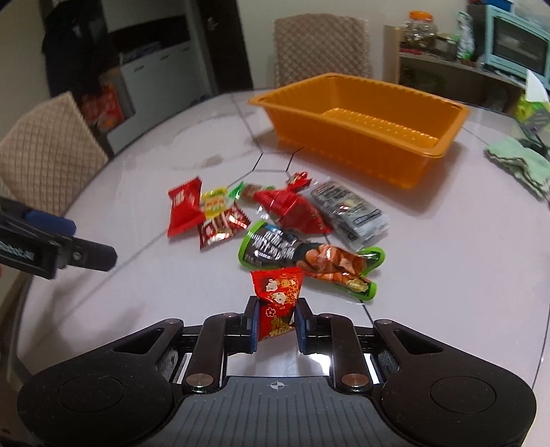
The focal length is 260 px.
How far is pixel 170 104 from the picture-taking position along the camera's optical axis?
2.423 meters

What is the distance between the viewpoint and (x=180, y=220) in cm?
26.4

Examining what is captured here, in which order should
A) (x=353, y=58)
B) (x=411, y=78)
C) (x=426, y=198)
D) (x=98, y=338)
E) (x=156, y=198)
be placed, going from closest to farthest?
1. (x=98, y=338)
2. (x=426, y=198)
3. (x=156, y=198)
4. (x=353, y=58)
5. (x=411, y=78)

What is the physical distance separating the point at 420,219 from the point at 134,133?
245.3 centimetres

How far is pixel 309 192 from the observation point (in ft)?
0.843

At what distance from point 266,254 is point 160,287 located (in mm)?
107

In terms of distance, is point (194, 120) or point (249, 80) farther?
point (249, 80)

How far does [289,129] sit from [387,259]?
0.232m

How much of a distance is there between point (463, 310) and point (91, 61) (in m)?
2.716

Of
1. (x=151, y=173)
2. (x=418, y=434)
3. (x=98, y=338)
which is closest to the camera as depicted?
(x=418, y=434)

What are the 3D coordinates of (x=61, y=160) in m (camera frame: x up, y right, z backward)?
(0.248, -0.792, -0.726)

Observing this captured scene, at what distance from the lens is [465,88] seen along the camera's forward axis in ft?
3.298

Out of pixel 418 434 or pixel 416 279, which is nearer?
pixel 418 434

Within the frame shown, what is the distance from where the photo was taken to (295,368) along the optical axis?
6.35 inches

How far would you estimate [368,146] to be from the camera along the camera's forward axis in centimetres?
27.3

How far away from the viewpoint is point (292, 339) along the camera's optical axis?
0.582 feet

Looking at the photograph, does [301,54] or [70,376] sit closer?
[70,376]

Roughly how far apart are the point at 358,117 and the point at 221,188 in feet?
0.939

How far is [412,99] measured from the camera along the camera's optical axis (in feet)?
1.159

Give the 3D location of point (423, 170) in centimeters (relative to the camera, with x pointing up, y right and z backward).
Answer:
(6.0, 16.1, -25.2)

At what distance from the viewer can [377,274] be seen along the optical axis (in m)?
0.206

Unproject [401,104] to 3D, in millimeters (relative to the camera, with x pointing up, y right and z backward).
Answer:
(200, 208, -371)

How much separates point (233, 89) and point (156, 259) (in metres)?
3.224
